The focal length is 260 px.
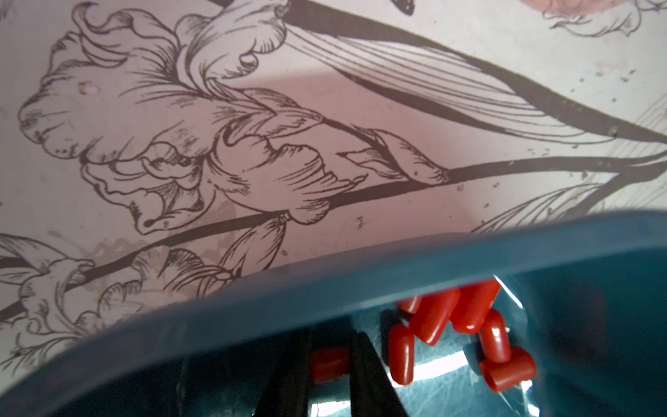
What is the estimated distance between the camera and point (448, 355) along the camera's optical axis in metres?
0.102

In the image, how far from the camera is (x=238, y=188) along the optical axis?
0.302 feet

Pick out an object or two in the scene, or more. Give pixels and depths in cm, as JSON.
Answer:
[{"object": "single sleeve", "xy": [330, 366], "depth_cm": 9.2}]

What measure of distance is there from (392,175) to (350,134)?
22 millimetres

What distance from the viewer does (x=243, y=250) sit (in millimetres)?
93

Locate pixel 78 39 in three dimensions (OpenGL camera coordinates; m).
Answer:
(-0.087, 0.054, -0.084)

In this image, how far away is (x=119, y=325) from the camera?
0.089 meters

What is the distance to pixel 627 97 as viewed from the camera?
0.110 meters

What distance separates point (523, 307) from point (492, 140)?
2.50 inches

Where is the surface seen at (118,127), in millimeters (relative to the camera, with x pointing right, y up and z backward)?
(-74, 26, -87)

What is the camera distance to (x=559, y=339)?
0.100 metres

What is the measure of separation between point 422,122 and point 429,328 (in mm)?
71

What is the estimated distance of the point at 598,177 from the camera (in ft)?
0.361

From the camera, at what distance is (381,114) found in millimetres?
98

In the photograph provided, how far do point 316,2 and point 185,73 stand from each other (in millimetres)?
54
